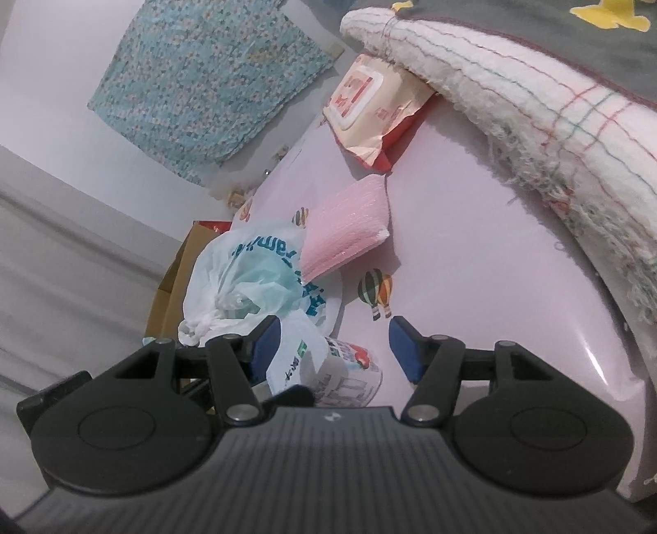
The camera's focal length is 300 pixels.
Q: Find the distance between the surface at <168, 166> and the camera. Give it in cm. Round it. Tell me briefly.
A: 202 centimetres or so.
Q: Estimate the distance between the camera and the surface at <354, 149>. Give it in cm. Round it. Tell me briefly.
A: Close to 31 centimetres.
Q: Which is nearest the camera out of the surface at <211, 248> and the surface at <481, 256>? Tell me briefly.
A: The surface at <481, 256>, I think.
